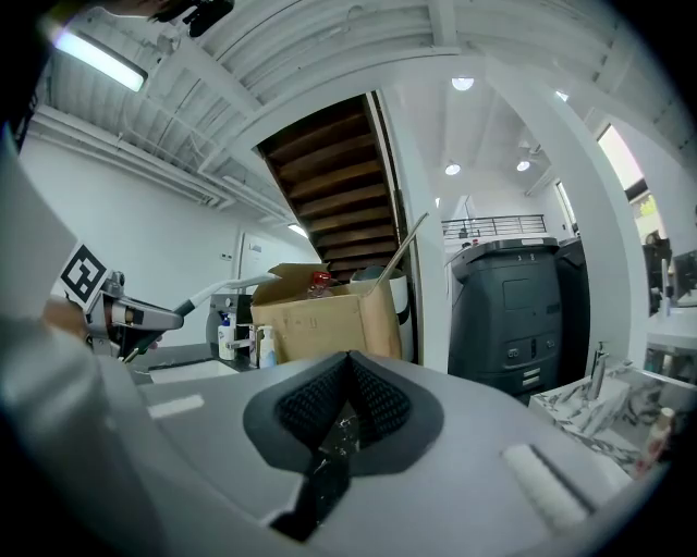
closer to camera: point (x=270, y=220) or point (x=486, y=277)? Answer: point (x=486, y=277)
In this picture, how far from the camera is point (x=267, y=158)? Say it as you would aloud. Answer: one hundred fifty-one centimetres
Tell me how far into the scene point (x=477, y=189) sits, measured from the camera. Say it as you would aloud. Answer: four hundred ten centimetres
